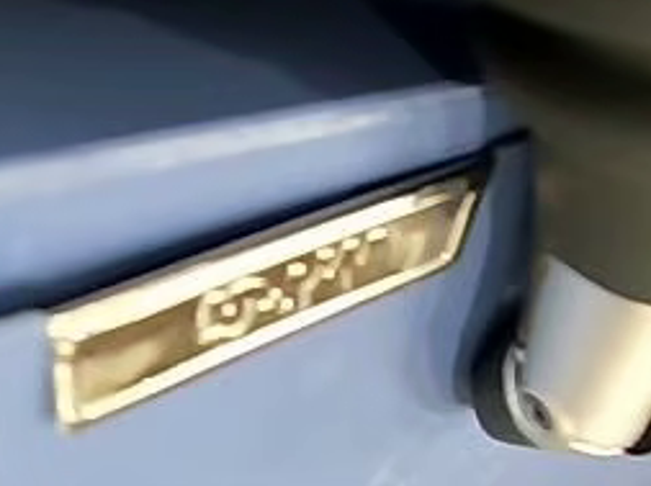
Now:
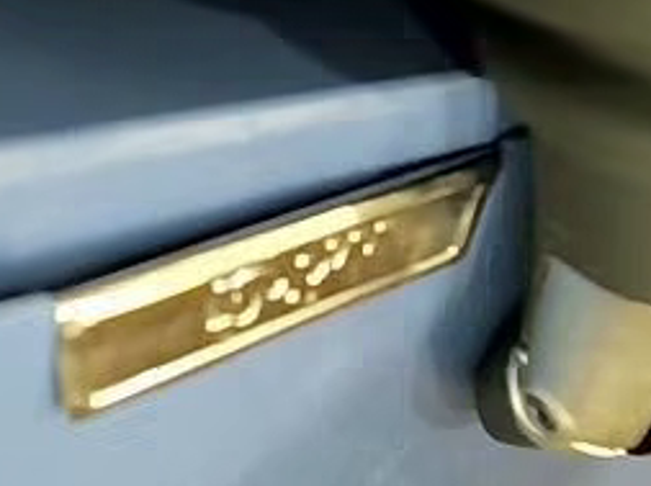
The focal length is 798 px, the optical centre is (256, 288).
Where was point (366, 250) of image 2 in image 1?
moved
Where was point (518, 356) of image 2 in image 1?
on the gripper
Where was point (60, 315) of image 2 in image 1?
moved
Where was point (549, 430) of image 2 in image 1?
on the gripper
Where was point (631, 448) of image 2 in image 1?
on the gripper
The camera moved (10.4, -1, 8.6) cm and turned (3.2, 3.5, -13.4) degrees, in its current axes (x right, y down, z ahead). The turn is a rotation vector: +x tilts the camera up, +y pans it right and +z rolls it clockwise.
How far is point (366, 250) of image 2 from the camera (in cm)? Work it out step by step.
Match in image 1: it moved, so can't triangulate
Depth ≈ 7.8 cm
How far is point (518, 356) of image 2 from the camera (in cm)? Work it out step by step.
Match in image 1: it moves with the camera, so can't triangulate
Depth ≈ 9.8 cm
